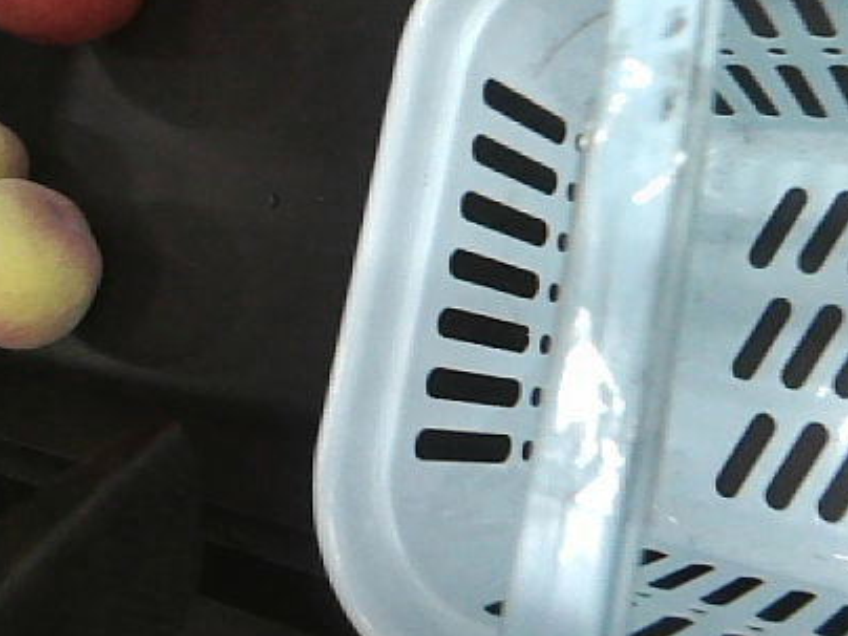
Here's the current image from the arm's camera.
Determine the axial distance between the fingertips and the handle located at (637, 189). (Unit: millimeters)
Approx. 15 mm
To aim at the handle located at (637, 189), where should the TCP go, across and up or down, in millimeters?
Right 8 mm, up 31 mm
